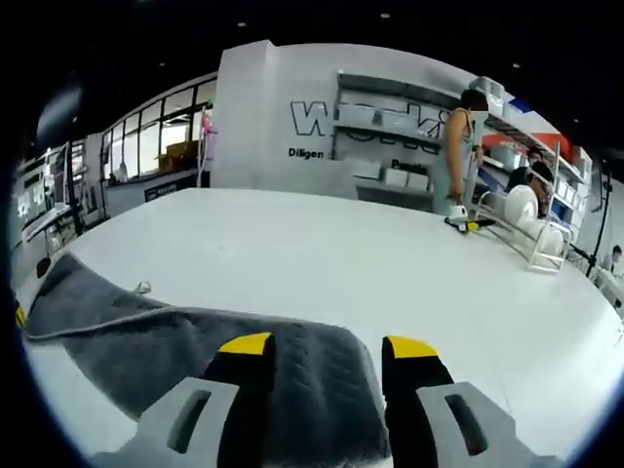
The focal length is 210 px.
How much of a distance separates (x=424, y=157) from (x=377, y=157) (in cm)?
61.0

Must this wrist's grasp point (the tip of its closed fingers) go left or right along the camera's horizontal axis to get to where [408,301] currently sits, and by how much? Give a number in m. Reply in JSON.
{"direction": "right", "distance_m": 0.123}

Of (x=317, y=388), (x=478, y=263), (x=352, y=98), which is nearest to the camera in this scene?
(x=317, y=388)

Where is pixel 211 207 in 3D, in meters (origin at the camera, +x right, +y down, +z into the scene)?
(-0.412, -0.135, 0.674)

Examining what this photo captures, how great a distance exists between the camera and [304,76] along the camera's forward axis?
6.493 ft

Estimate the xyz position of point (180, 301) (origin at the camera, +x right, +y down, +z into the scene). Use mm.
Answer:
(-210, 86, 245)

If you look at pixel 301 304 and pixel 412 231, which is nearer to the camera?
pixel 301 304

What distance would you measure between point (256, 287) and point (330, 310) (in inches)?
4.70

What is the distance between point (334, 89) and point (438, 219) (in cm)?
221.7

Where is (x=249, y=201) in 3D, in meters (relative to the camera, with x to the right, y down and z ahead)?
(-0.295, -0.169, 0.775)

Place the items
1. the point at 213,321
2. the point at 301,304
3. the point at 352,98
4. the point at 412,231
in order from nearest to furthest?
the point at 213,321 → the point at 301,304 → the point at 412,231 → the point at 352,98

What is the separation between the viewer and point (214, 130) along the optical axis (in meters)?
2.168

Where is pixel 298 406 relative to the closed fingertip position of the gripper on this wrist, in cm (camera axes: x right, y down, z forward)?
(-3.3, 8.7, 1.2)

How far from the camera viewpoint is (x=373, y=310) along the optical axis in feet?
0.919

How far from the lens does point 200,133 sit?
2.079 meters

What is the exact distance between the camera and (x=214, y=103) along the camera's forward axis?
2051mm

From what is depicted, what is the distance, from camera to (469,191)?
1627 millimetres

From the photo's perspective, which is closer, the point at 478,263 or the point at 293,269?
the point at 293,269

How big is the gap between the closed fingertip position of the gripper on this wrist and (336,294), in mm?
182

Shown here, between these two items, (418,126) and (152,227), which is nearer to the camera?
(152,227)

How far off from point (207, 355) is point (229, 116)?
290.4 centimetres

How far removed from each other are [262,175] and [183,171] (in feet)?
3.595

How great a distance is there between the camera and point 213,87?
8.217 ft

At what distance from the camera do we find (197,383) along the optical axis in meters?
0.061

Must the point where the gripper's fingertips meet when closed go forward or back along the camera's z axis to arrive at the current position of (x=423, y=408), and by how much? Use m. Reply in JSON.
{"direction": "back", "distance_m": 0.078}

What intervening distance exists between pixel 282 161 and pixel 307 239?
7.597ft

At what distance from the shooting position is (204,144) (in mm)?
2137
